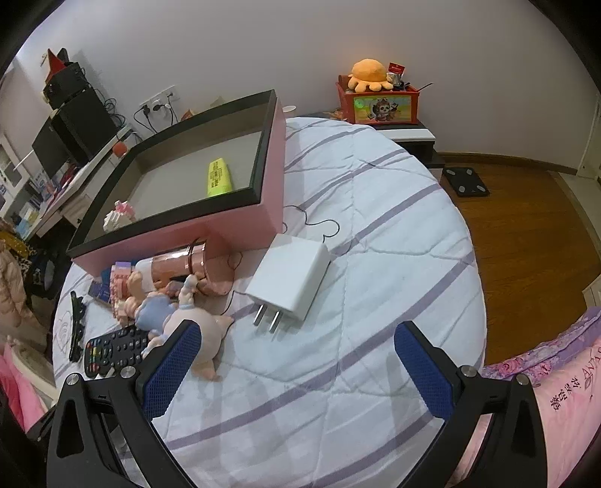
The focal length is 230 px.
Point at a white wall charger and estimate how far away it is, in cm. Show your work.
Pixel: (289, 277)
Endpoints: (257, 268), (315, 296)
Span in the image = √((315 - 257)² + (296 - 268)²) = 64 px
Real span ≈ 4.2 cm
Distance from the camera = focal length · real span / span in the image = 230 · 4.2 / 64 = 15.1 cm
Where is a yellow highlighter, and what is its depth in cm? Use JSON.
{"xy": [219, 177], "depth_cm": 22.8}
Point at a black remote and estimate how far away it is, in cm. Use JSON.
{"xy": [114, 349], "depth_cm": 15.3}
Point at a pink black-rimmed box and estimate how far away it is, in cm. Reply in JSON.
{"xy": [240, 225], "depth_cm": 16.4}
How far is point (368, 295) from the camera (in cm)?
14.3
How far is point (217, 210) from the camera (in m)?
0.151
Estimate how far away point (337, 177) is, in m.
0.209
